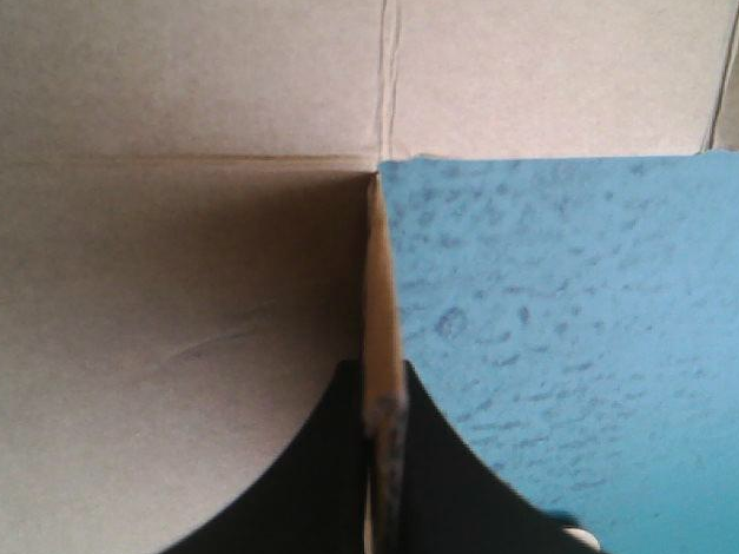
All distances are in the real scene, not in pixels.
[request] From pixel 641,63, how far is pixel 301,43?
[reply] Around 9.4 cm, point to point.
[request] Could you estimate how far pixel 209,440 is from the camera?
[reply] Approximately 14.3 cm.
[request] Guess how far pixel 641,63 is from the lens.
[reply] About 15.3 cm from the camera.
